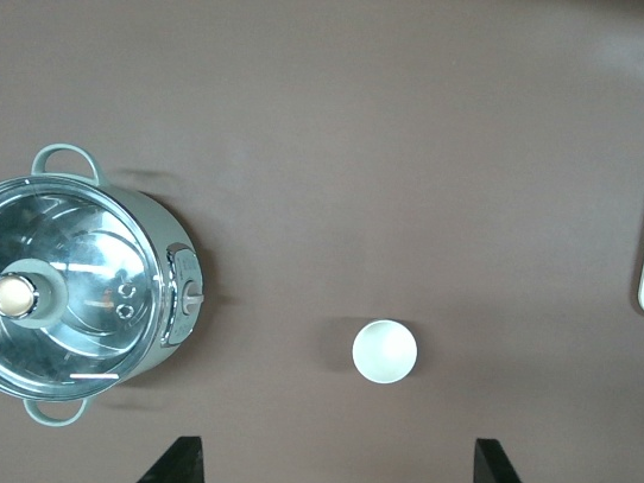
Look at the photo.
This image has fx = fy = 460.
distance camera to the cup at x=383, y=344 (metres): 0.56
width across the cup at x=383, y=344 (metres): 0.08
